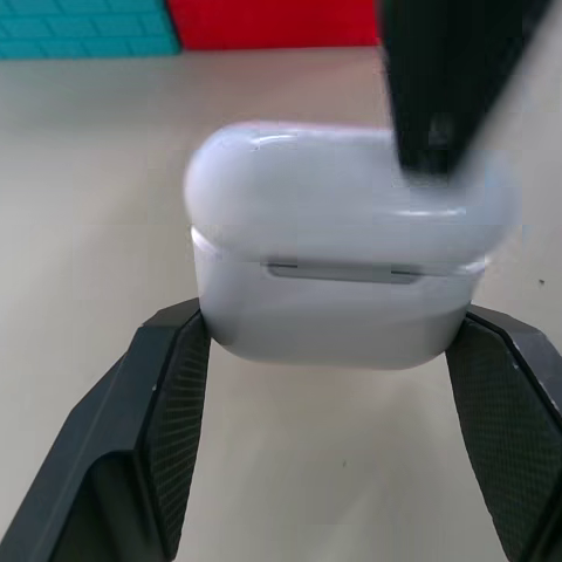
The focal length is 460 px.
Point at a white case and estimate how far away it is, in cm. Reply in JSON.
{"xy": [337, 260], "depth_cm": 7.1}
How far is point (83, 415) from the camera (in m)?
0.06
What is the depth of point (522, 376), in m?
0.07
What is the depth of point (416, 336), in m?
0.08
